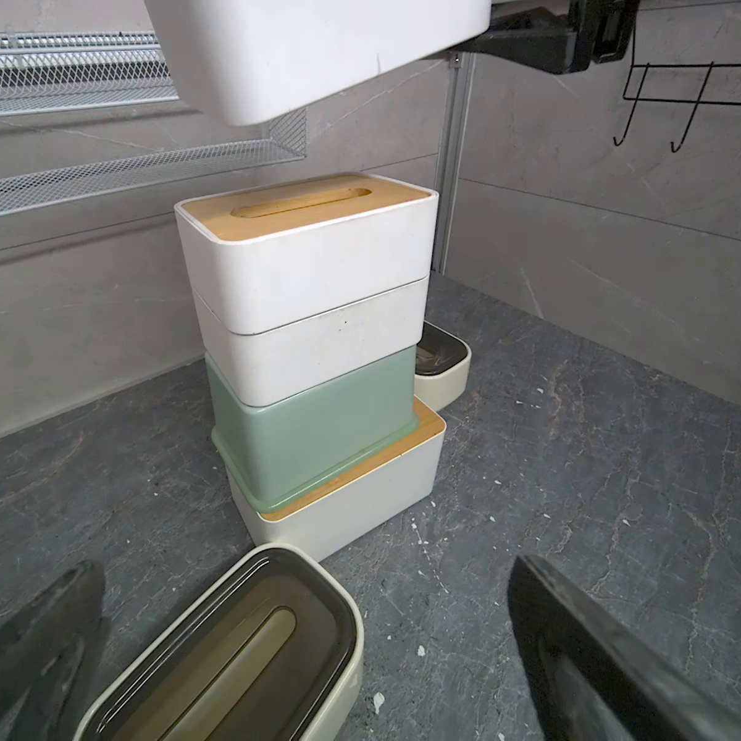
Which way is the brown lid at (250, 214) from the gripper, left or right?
left
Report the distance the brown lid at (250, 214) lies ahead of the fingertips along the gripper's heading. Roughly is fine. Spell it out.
nine inches
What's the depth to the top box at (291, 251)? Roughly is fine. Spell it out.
ten inches
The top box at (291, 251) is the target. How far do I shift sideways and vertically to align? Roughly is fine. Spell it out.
left by zero inches, up by one inch
